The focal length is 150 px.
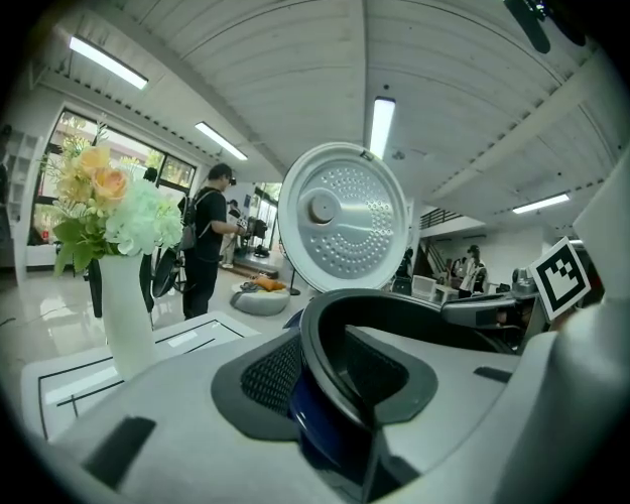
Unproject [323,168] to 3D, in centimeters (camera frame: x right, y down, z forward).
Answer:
(1.2, -12.8, 21.7)

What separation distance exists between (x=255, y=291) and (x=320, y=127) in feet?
8.562

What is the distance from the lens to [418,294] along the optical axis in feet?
8.835

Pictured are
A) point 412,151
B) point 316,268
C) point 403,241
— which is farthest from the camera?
point 412,151

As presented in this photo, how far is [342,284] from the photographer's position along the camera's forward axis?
242mm

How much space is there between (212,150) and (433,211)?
7579 mm

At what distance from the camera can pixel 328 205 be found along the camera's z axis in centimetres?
22.0

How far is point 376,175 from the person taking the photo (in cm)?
26.2

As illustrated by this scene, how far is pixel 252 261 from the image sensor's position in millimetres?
4014

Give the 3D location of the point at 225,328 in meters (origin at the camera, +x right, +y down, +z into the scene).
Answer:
(-0.268, 0.226, 0.391)

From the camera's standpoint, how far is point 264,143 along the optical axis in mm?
2591

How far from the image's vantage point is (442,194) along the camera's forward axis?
8.617 feet

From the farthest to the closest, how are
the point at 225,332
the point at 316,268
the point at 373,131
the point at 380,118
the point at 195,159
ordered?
the point at 195,159 → the point at 373,131 → the point at 380,118 → the point at 225,332 → the point at 316,268

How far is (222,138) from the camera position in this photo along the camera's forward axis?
1934mm

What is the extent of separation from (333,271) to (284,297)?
207.9cm

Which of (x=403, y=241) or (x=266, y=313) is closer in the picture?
(x=403, y=241)

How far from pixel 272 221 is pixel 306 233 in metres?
5.438

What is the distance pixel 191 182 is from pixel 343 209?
4.720m

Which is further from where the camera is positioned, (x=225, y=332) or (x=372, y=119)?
(x=372, y=119)

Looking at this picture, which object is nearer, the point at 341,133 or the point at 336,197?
the point at 336,197

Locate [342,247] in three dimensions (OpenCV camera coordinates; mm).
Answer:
(44, -7, 245)

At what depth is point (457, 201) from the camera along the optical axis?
266.2 centimetres

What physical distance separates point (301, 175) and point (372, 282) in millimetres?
215
